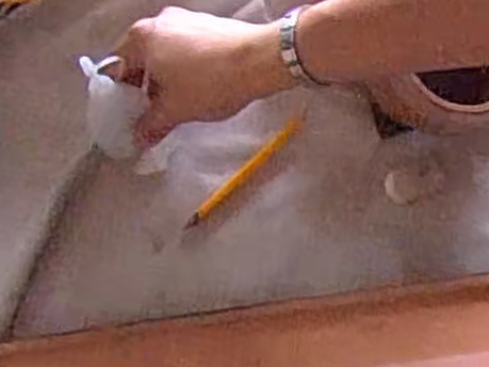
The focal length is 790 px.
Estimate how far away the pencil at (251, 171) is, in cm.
55.4
